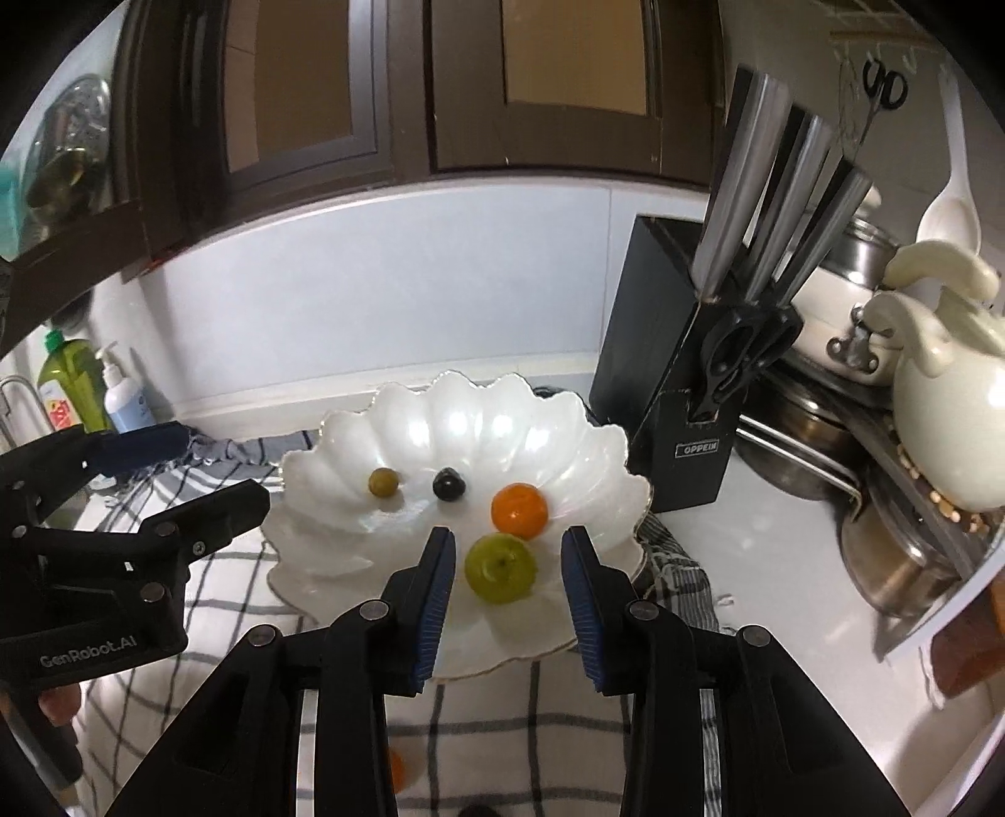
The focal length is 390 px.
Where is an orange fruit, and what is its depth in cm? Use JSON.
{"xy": [519, 509], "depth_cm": 28.2}
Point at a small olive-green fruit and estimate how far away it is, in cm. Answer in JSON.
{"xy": [382, 482], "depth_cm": 32.5}
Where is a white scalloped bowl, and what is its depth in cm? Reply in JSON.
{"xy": [352, 553], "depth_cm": 28.4}
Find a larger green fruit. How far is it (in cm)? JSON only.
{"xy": [501, 567], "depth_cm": 23.9}
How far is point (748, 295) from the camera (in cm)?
18.8
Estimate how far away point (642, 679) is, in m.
0.062
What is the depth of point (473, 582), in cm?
24.5
